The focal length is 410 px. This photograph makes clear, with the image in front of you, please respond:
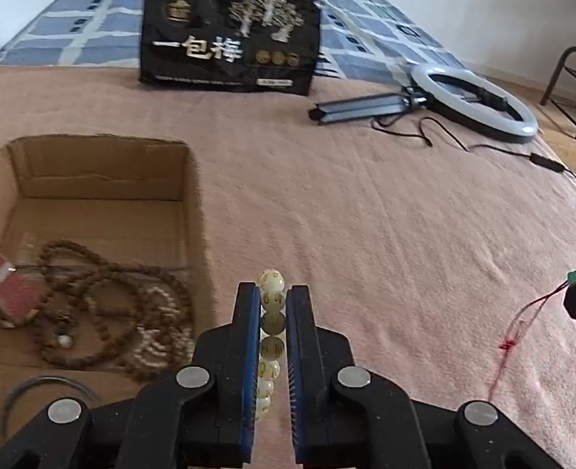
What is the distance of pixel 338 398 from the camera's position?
0.260ft

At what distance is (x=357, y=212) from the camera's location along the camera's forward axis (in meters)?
0.394

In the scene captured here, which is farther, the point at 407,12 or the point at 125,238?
the point at 407,12

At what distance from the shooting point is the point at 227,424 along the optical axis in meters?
0.073

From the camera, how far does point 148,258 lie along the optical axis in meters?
0.299

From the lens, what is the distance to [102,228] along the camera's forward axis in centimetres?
30.8

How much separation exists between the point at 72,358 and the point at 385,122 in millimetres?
472

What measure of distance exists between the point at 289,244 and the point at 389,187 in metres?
0.151

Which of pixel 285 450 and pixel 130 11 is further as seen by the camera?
pixel 130 11

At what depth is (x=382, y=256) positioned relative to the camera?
1.181 ft

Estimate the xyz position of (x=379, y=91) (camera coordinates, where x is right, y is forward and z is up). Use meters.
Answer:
(0.146, 0.608, 0.221)

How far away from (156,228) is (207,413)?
10.45 inches

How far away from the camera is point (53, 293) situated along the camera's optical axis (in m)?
0.254

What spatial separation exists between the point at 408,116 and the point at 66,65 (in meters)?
0.519

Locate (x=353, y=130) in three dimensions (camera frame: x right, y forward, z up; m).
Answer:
(0.084, 0.505, 0.129)

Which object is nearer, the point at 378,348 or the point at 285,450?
the point at 285,450

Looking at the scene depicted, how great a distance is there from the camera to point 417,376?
279 millimetres

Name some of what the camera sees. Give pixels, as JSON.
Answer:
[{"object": "thin ring-shaped bangle", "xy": [47, 388]}]
